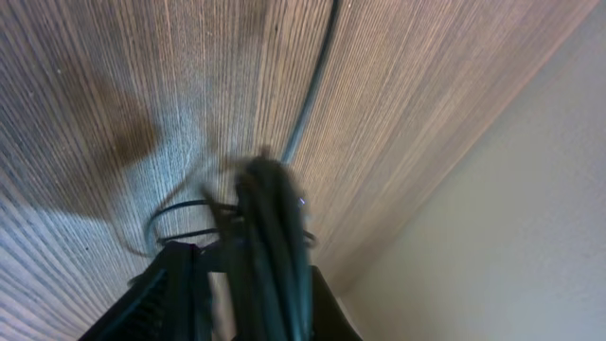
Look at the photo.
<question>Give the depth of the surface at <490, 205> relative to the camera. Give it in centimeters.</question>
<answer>49.1 centimeters</answer>
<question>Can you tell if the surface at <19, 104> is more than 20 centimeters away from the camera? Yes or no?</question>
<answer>no</answer>
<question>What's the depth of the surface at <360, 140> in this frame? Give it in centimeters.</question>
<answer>28.8 centimeters</answer>
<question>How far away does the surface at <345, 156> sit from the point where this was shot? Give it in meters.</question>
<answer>0.295 meters</answer>
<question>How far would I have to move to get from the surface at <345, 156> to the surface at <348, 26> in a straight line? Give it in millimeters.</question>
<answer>137 millimeters</answer>
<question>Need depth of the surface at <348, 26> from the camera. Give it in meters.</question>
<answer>0.179 meters</answer>
